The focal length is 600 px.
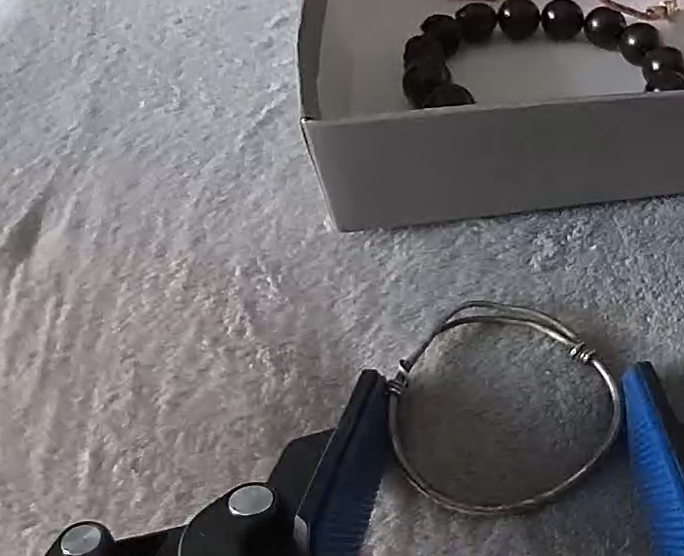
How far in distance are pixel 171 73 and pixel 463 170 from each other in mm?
135

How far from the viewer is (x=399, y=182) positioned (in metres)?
0.131

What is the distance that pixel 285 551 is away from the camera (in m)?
0.078

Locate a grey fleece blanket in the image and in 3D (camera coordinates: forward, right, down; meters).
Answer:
(72, 277), at (0.160, -0.078, 0.001)

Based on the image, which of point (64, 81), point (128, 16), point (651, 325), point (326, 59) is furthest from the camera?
point (128, 16)

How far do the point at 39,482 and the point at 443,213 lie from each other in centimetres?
11.8

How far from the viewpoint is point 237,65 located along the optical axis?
20.5 cm

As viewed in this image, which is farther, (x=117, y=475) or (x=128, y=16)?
(x=128, y=16)

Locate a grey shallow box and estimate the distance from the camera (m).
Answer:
(666, 160), 0.121 m

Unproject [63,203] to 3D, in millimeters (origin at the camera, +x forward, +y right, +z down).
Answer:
(179, -92, -22)

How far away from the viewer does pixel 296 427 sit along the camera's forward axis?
122mm

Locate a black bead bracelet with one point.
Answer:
(545, 23)

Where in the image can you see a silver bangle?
(511, 423)

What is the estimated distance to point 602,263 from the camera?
0.422 ft

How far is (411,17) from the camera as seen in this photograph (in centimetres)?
20.3

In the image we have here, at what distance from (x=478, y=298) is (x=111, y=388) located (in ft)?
0.295

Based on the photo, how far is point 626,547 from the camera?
0.303ft

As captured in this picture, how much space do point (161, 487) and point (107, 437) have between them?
0.020 metres

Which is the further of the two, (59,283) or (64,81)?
(64,81)

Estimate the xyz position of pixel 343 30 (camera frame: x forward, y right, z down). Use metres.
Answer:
(0.184, -0.002, -0.079)

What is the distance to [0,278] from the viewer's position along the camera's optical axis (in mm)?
165
